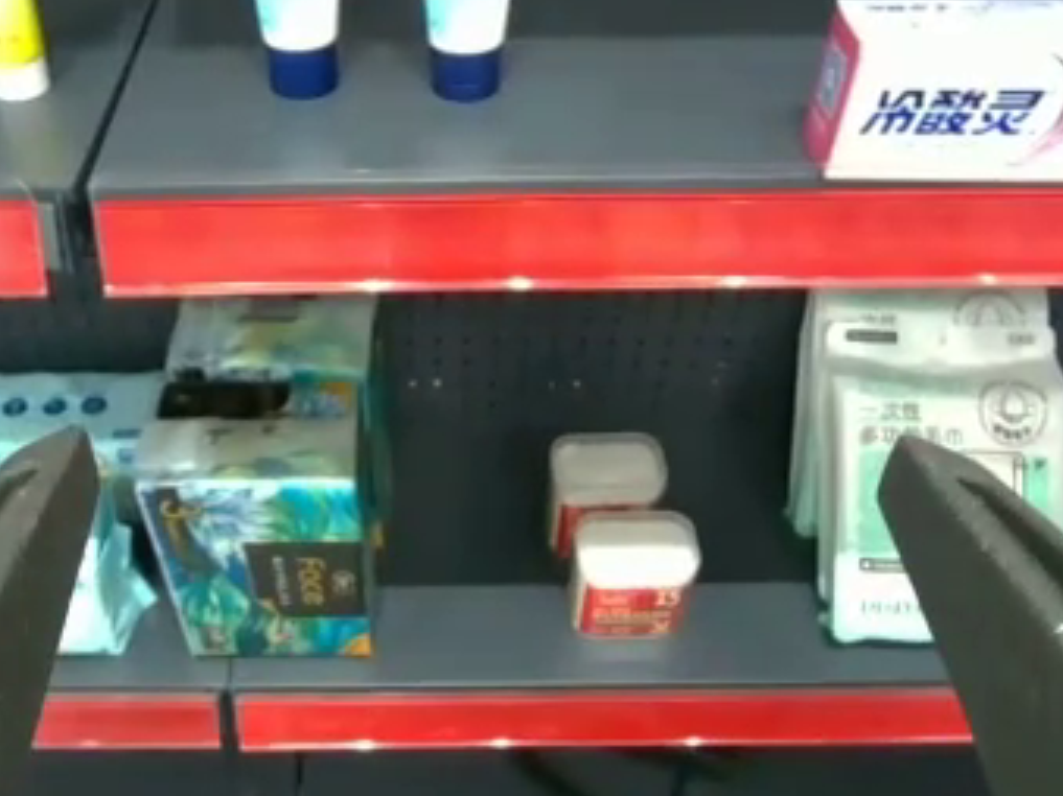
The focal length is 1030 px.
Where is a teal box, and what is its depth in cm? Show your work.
Pixel: (249, 496)
Endpoints: (153, 540), (366, 534)
Size in pixels = sqrt((366 - 153)^2 + (540 - 534)^2) = 213 px
Actual size ≈ 13.1 cm
Distance from the camera = focal length * actual size / size in pixels = 1030 * 13.1 / 213 = 63.3 cm
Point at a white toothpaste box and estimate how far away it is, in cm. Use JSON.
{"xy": [979, 89], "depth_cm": 40.2}
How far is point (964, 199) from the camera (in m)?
0.425
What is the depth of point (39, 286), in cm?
43.4
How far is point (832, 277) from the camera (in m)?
0.439
